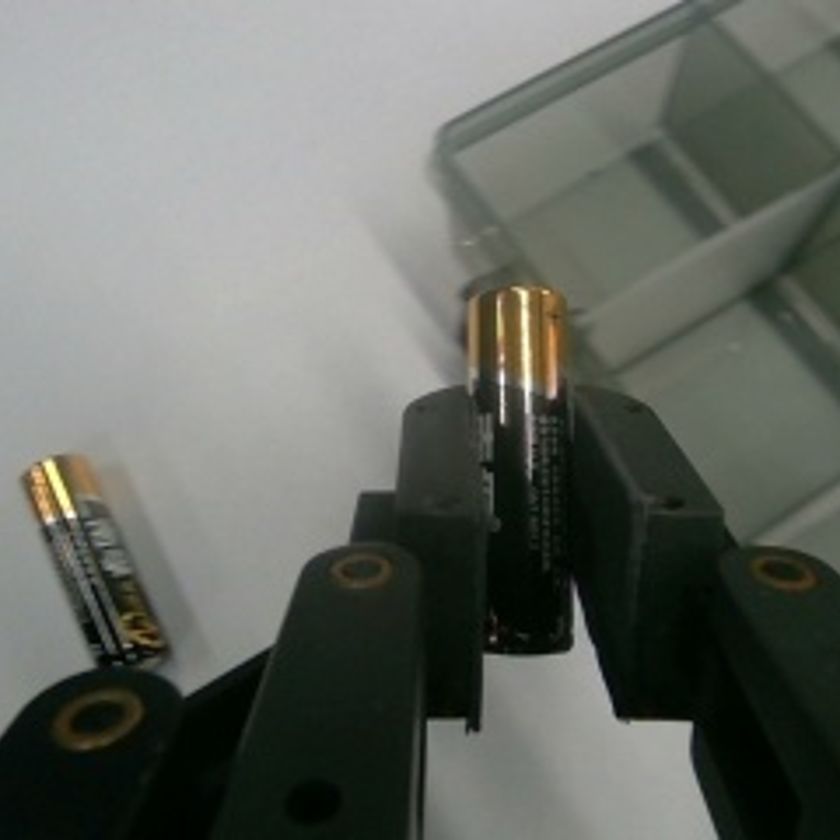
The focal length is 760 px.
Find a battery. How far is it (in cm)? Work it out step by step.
Location: (516, 460)
Edge pixels: (518, 288), (518, 652)
Size in the image = 652 - 288 = 364 px
Actual size ≈ 4.6 cm
Distance from the camera = focal length * actual size / size in the image = 760 * 4.6 / 364 = 9.6 cm
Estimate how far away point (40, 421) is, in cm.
17.7
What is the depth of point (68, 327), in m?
0.184
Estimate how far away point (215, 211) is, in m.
0.193
